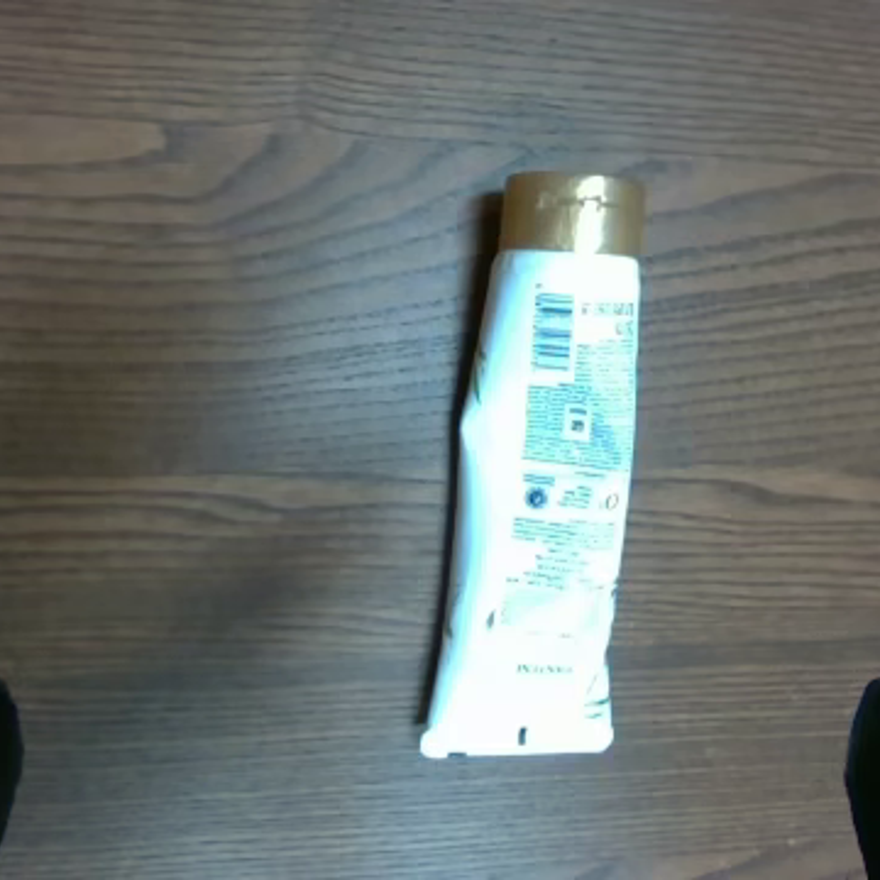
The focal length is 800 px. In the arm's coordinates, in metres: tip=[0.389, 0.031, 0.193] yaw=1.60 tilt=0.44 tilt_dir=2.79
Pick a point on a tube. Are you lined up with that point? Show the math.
Tube: pixel (519, 705)
Going straight down, the gripper lands at: (324, 506)
Gap right in the picture ≈ 0.069 m
Gap up in the picture ≈ -0.071 m
Picture right, in the arm's axes = (cos(yaw), sin(yaw)) = (cos(1.60), sin(1.60)) = (-0.029, 1.000)
Picture up, in the arm's axes = (-sin(yaw), cos(yaw)) = (-1.000, -0.029)
Move = gap right × picture right + gap up × picture up = 0.069 × (-0.029, 1.000) + (-0.071) × (-1.000, -0.029) = (0.069, 0.071) m
New position = tip + move = (0.389, 0.031) + (0.069, 0.071) = (0.458, 0.102) m
Distance to move = √(0.069² + 0.071²) = 0.099 m
Lined up (within 0.02 m)? 0.099 ≥ 0.02, so no
